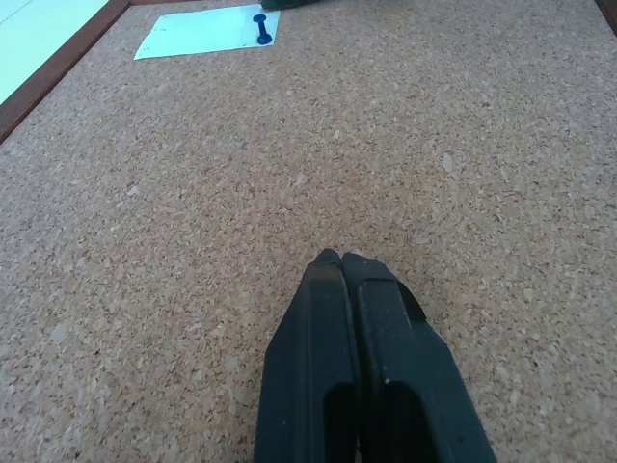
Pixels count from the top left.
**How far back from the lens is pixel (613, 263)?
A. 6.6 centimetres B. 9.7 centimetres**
B.

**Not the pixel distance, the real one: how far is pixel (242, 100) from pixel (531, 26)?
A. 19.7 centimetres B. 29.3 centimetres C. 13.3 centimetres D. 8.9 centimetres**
C.

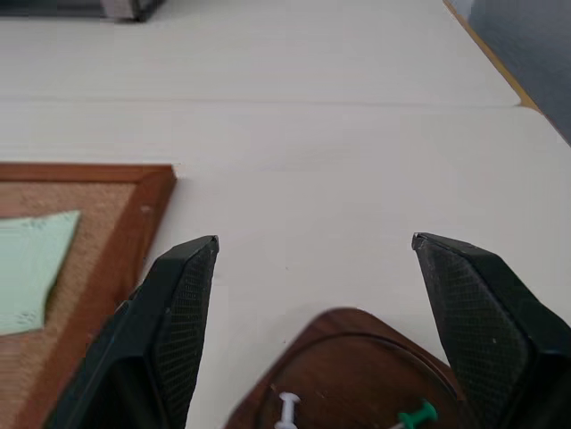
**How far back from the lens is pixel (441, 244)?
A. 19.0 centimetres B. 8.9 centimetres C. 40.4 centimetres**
B.

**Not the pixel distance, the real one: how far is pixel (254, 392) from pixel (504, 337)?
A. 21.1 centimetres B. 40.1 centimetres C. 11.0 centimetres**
C.

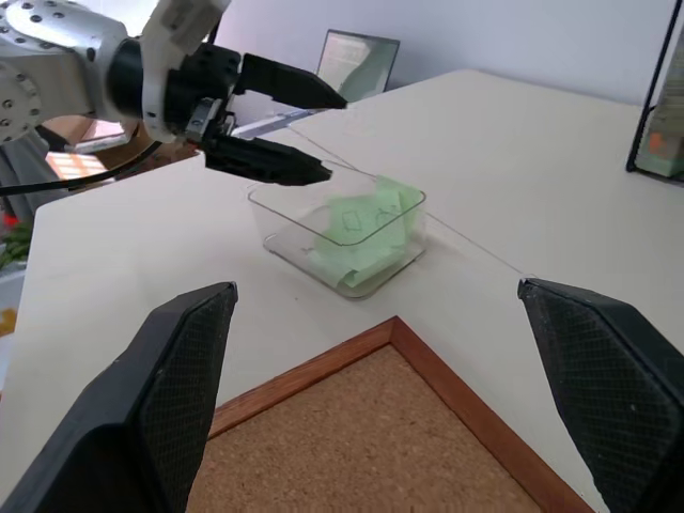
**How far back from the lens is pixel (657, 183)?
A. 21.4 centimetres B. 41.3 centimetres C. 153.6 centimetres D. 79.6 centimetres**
B.

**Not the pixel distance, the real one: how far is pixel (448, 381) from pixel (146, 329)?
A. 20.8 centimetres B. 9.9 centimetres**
A.

